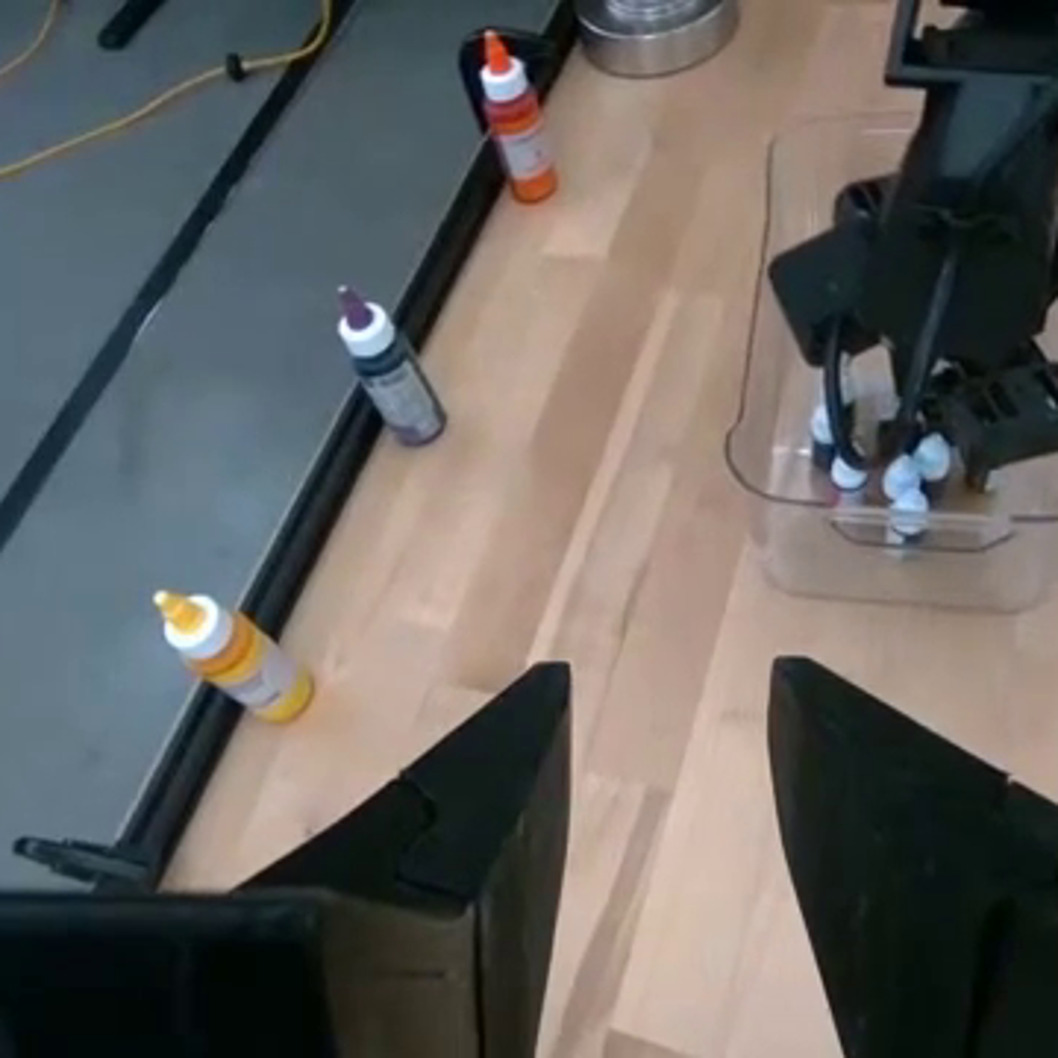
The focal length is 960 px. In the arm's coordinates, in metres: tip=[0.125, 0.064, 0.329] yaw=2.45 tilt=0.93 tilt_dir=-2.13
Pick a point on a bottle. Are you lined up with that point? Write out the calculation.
Bottle: pixel (236, 659)
Spot straight below the gripper: (766, 1023)
Offset right in the image ~ -0.234 m
Offset up in the image ~ 0.153 m
Image right, in the arm's axes = (cos(yaw), sin(yaw)) = (cos(2.45), sin(2.45)) = (-0.770, 0.638)
Image up, in the arm's axes = (-sin(yaw), cos(yaw)) = (-0.638, -0.770)
Move = offset right * image right + offset up * image up = -0.234 * (-0.770, 0.638) + 0.153 * (-0.638, -0.770) = (0.083, -0.267) m
Target = tip + move = (0.125, 0.064) + (0.083, -0.267) = (0.208, -0.203) m
Length of the move = sqrt(0.083**2 + (-0.267)**2) = 0.280 m
Lined up (within 0.02 m)? 0.280 >= 0.02, so no
